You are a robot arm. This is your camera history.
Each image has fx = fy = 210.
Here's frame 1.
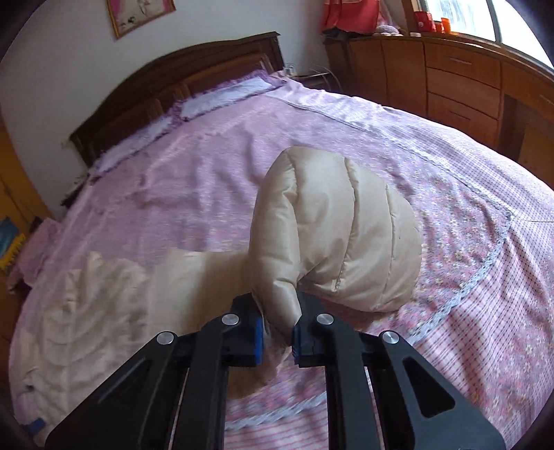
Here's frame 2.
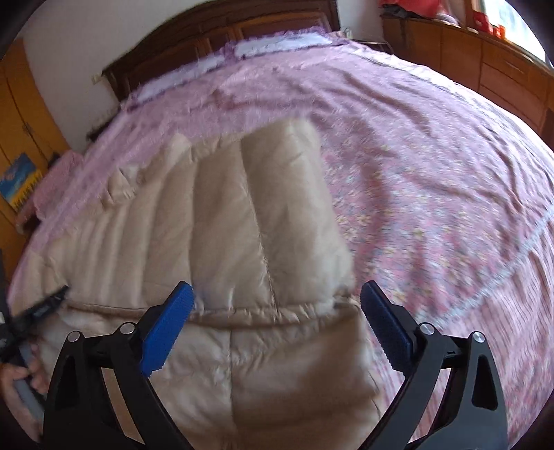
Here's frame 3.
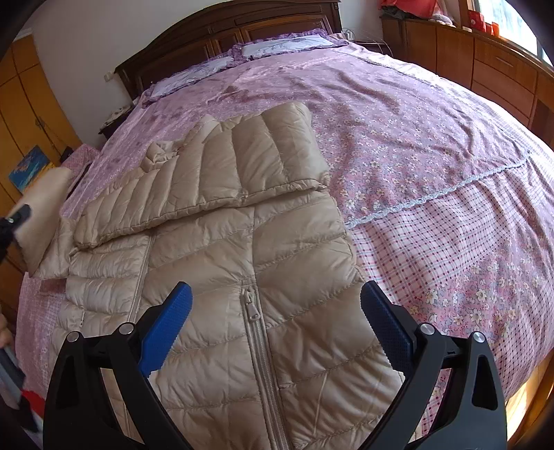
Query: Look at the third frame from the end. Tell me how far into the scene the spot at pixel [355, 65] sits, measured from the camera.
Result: 52.4 inches
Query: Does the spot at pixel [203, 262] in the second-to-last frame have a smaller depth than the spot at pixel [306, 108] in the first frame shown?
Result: yes
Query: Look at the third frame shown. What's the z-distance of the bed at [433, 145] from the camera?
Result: 9.5 inches
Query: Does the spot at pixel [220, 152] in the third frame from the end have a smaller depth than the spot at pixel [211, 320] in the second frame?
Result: no
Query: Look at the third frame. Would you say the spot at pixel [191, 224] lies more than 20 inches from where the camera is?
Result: no
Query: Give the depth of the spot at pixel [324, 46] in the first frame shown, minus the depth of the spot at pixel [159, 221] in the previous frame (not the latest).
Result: 53.4 inches
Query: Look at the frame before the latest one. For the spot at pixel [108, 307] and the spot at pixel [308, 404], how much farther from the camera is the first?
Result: 2.0 inches
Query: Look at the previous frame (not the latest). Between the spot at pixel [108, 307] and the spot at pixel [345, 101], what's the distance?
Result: 17.5 inches
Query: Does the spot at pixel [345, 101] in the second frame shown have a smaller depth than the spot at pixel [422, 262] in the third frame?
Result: no
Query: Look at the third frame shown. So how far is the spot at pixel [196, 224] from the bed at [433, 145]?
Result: 13.5 inches
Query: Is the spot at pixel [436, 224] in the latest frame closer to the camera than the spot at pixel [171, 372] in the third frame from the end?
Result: no
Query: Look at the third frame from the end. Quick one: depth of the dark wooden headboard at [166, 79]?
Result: 50.8 inches
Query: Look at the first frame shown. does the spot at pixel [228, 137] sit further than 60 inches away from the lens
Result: no
